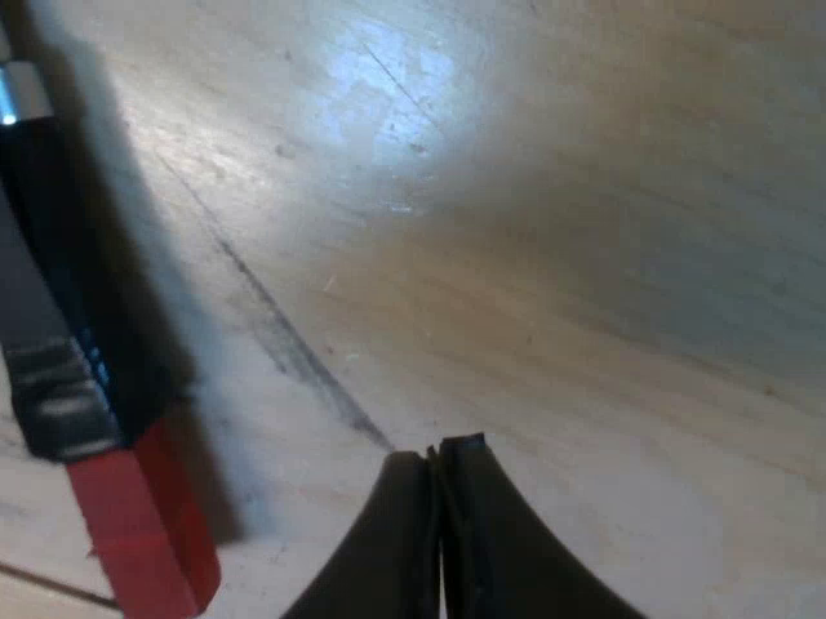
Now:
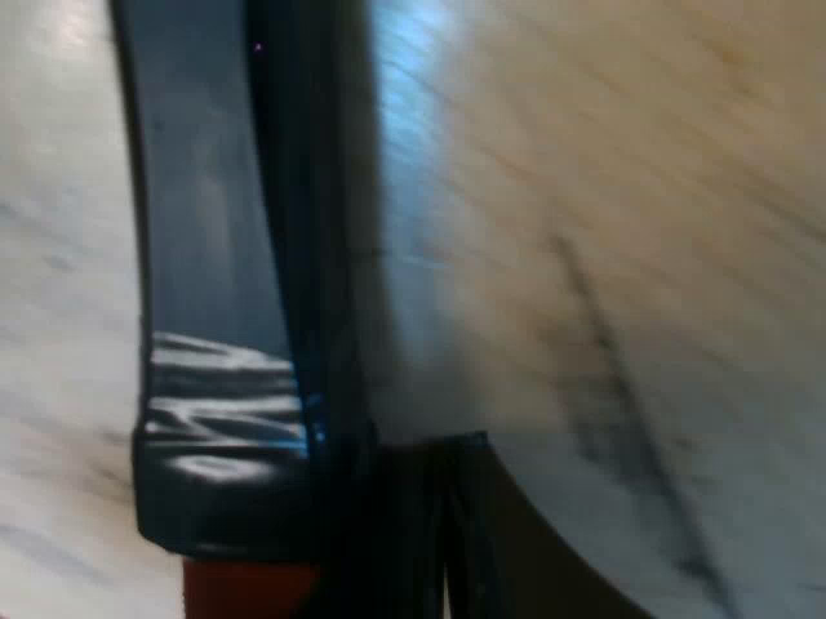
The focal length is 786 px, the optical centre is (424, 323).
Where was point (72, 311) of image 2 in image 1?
out of view
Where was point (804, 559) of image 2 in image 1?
[428, 389]
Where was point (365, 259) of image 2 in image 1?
[127, 266]
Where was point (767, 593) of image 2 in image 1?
[416, 415]
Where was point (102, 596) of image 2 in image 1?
[47, 506]
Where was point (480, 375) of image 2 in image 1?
[212, 320]
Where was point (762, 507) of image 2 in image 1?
[391, 363]
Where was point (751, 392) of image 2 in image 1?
[358, 297]
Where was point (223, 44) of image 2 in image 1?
out of view
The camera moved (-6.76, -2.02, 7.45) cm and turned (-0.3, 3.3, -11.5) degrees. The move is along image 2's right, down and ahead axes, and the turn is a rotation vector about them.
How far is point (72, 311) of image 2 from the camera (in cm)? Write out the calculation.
Same point in image 1: out of view, so can't triangulate
Depth by eye ≈ 11.5 cm
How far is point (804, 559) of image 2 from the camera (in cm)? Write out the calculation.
Same point in image 1: (428, 389)
Lens distortion: small
Corrected for the turn = (428, 389) rotated by (0.3, -3.3, 11.5) degrees = (370, 380)
Parallax in x = 370 - 804 = -434 px
Pixels from centre = 370 - 424 = -54 px
Depth = (focal length * move right - pixels from centre * move ahead) / parallax = (786 * (-6.76) - (-54) * 7.45) / (-434) = (-5313.36 - (-402.3)) / (-434) = -4911.06 / (-434) = 11.3 cm
